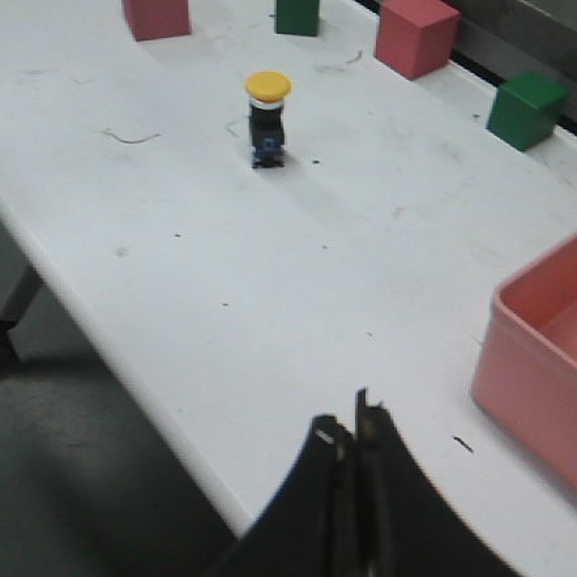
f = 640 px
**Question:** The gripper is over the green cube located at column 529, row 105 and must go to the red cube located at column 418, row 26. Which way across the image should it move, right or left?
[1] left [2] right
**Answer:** 1

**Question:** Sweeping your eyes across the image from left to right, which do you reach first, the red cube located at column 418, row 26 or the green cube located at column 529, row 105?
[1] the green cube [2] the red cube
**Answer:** 2

